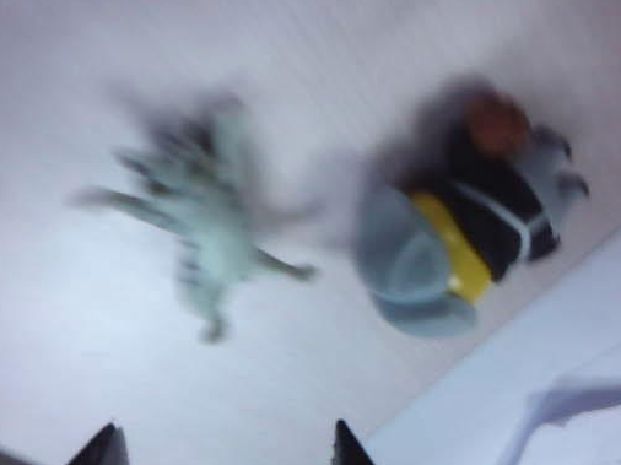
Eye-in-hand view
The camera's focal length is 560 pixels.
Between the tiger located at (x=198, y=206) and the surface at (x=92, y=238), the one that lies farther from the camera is the surface at (x=92, y=238).
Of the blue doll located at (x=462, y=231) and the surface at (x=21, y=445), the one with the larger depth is the surface at (x=21, y=445).
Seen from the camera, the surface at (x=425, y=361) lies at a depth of 202mm.
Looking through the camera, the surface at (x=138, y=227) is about 151mm away.
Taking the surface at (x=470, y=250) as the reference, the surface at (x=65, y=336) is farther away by 35mm.
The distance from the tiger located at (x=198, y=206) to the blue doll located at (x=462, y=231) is 62mm.
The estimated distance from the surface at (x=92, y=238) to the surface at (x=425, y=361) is 121mm.
